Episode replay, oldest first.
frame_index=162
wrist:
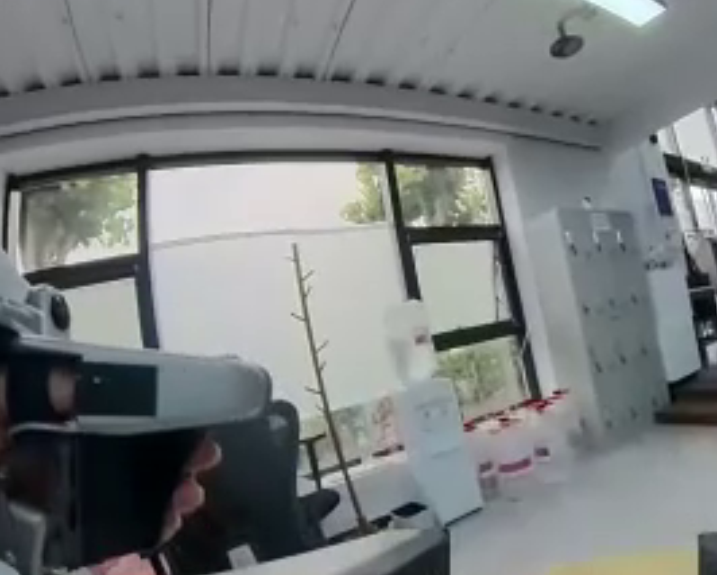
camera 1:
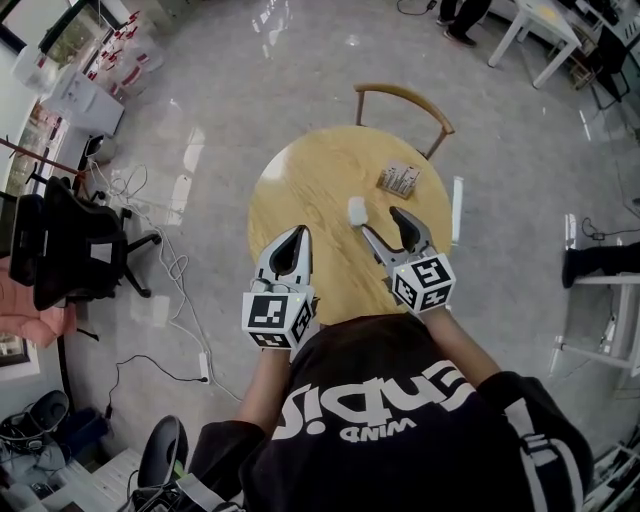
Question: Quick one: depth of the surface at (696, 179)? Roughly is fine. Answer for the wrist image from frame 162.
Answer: It's about 13 feet away.

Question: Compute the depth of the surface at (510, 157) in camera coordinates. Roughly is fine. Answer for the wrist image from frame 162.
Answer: That's 11 feet.

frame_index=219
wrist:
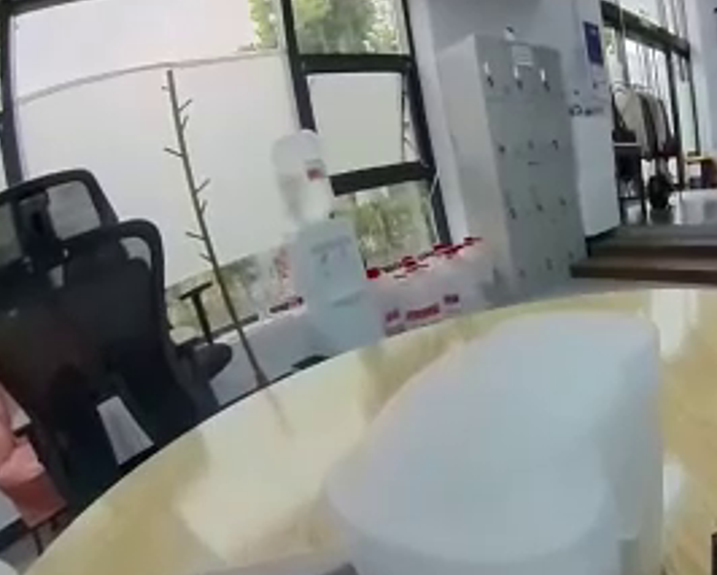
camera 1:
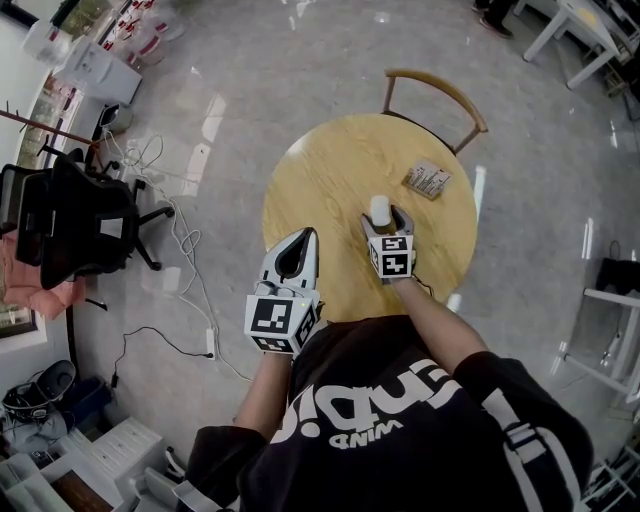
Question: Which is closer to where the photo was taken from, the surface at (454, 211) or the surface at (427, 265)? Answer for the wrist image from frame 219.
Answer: Looks like the surface at (427, 265).

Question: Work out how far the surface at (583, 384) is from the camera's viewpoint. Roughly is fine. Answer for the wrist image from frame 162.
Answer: I'd say 8 feet.

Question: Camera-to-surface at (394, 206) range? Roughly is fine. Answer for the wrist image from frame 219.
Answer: Roughly 11 feet.

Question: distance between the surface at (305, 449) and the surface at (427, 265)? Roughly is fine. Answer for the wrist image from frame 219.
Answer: roughly 8 feet

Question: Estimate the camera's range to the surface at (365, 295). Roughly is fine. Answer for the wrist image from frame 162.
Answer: It's 10 feet away.

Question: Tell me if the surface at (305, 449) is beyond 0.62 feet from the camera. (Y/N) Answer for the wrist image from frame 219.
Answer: Y

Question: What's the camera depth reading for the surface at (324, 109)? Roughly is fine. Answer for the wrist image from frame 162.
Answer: It's 9 feet away.

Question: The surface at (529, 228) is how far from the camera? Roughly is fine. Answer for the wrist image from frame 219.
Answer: That's 9 feet.

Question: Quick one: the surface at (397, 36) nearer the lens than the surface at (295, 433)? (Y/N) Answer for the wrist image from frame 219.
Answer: N

